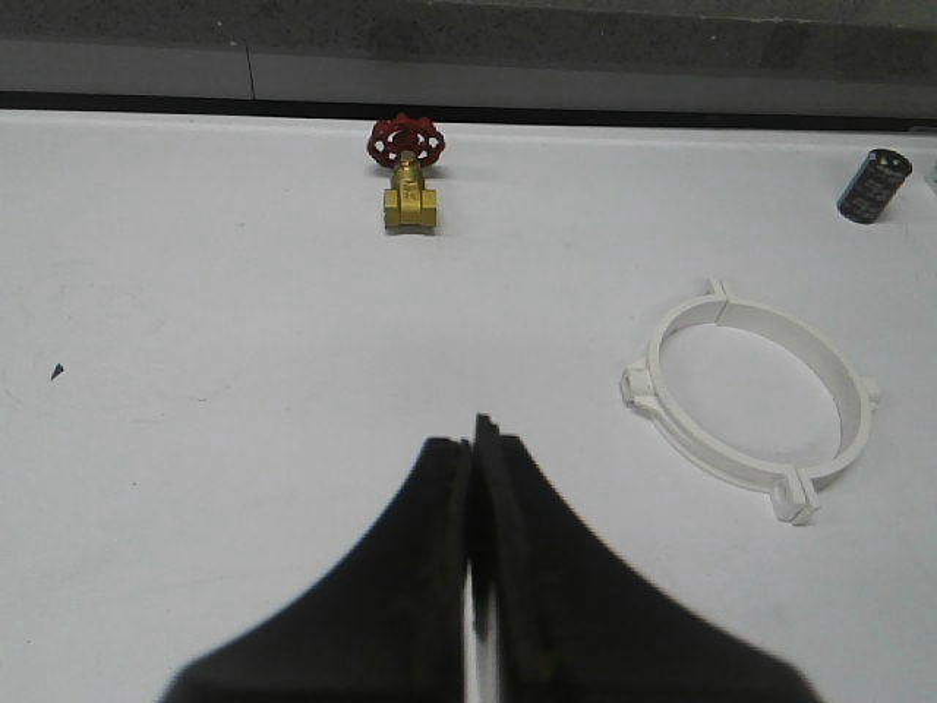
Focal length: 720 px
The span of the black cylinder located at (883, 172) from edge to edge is 29 mm.
